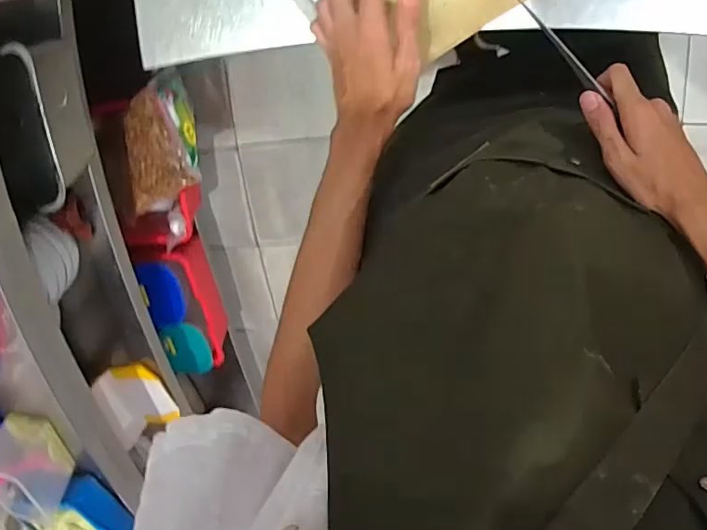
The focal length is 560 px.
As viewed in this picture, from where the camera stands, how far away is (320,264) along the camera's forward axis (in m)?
0.45

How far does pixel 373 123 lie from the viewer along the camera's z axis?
45.8cm

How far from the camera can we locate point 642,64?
0.66 metres

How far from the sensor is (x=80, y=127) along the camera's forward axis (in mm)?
933

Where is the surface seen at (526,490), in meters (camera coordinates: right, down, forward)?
(0.062, 0.087, 0.195)

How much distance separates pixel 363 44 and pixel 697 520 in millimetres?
403

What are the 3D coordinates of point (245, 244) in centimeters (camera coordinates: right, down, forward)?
(-32.6, -5.7, 166.2)

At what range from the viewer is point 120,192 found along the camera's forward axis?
122.1cm

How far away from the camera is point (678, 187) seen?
15.08 inches

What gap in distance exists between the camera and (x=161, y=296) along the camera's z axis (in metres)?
1.41

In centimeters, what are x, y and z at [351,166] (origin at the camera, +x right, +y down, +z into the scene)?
(-0.3, -8.1, 46.7)

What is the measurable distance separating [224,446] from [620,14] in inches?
19.23

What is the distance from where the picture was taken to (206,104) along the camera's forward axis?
144.3 centimetres

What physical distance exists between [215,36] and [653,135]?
41.8cm

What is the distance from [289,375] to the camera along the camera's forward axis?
424mm
